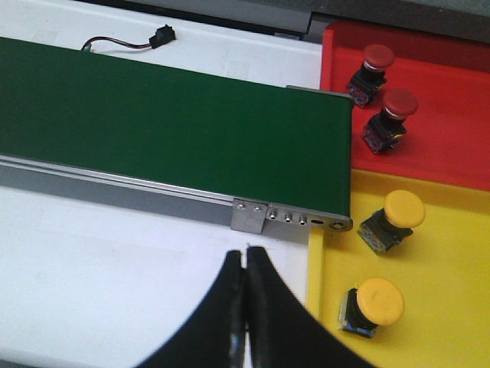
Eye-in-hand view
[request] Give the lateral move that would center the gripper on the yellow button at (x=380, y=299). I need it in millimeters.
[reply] Right: 106 mm
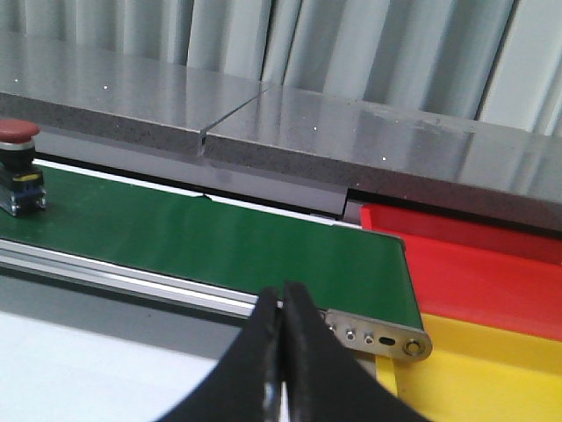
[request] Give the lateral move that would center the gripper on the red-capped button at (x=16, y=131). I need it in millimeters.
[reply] Left: 224 mm
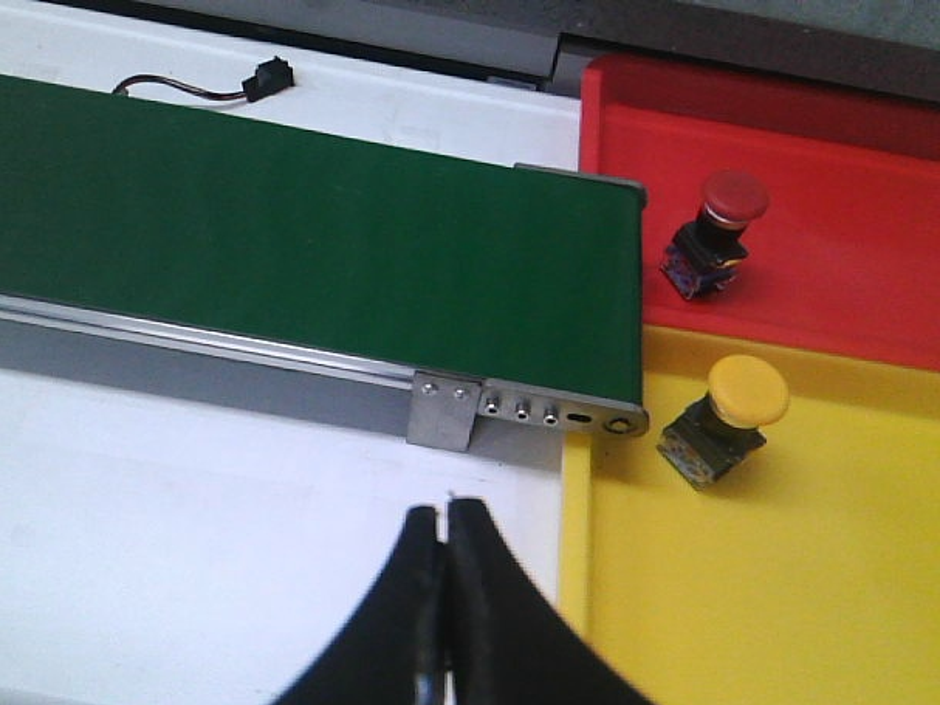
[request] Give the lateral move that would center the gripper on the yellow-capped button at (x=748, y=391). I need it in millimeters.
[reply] Right: 141 mm
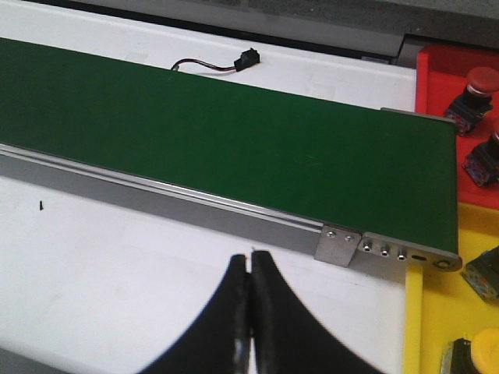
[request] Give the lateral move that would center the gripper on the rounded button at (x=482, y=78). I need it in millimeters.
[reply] Right: 251 mm
